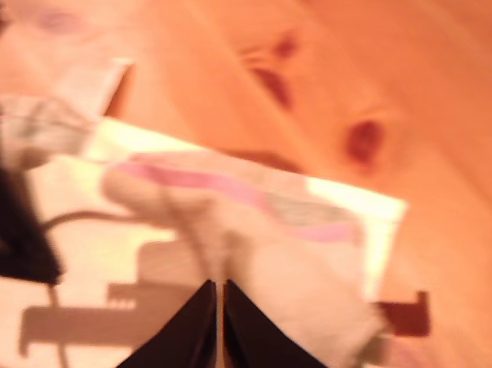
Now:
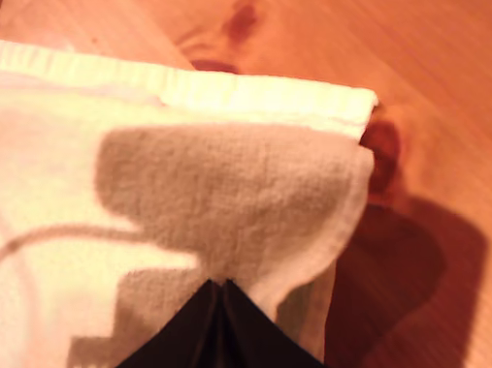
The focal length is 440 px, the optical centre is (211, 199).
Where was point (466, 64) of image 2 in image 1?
[422, 90]
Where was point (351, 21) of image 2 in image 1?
[355, 55]
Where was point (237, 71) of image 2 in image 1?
[280, 79]
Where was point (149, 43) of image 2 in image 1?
[221, 53]
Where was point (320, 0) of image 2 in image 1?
[337, 39]
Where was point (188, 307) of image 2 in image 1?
on the gripper
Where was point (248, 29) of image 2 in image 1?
[289, 52]
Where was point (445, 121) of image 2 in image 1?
[406, 123]
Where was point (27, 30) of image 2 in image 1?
[132, 33]
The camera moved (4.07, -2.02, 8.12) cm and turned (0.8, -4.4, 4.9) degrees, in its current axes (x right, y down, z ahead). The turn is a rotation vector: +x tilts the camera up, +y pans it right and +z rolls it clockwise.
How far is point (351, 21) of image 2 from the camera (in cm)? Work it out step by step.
Match in image 1: (355, 55)
Lens distortion: small
Without the rotation = (355, 55) rotated by (-0.8, 4.4, -4.9) degrees = (380, 44)
Disparity in x = 380 - 351 = 29 px
Pixels from centre = 380 - 211 = 169 px
Depth = (focal length * move right - pixels from centre * move ahead) / disparity = (440 * 4.07 - 169 * 8.12) / 29 = (1790.8 - 1372.28) / 29 = 418.52 / 29 = 14.4 cm
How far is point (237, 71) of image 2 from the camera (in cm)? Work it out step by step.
Match in image 1: (280, 79)
Lens distortion: small
Without the rotation = (280, 79) rotated by (-0.8, 4.4, -4.9) degrees = (304, 77)
Disparity in x = 304 - 237 = 67 px
Pixels from centre = 304 - 211 = 93 px
Depth = (focal length * move right - pixels from centre * move ahead) / disparity = (440 * 4.07 - 93 * 8.12) / 67 = (1790.8 - 755.16) / 67 = 1035.64 / 67 = 15.5 cm
